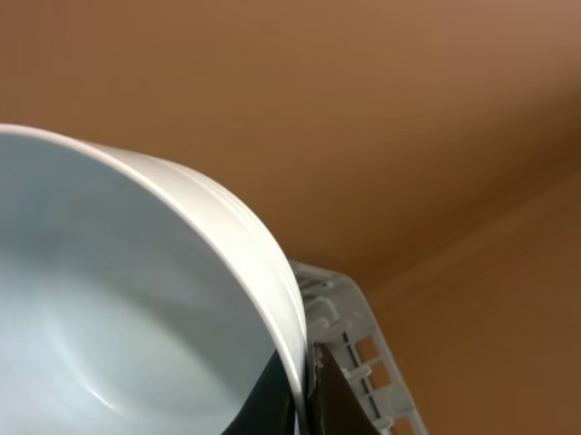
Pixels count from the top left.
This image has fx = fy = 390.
Q: Is the white bowl at x=75, y=278 at a shallower depth than the surface at x=448, y=70? Yes or no?
A: yes
Q: How far is the surface at x=404, y=204 from where the picture was taken? No need to be exact.
A: 0.41 m
Q: Quick sanity check: the surface at x=11, y=189 more than 0.2 m out from the camera? Yes or no?
A: no
Q: Estimate depth: the surface at x=292, y=214. No need to be exact.
A: 0.35 m
Q: The surface at x=500, y=150 vs the surface at x=482, y=371, which is nearer the lens?
A: the surface at x=500, y=150
Q: The surface at x=404, y=204 from the white bowl at x=75, y=278, distance? No need to be exact.
A: 0.34 m
Q: From this vantage point, how far off is the surface at x=104, y=315? No need to be exact.
A: 0.14 m
Q: need distance the surface at x=448, y=70 to the surface at x=482, y=371
No need to be exact.
A: 0.42 m
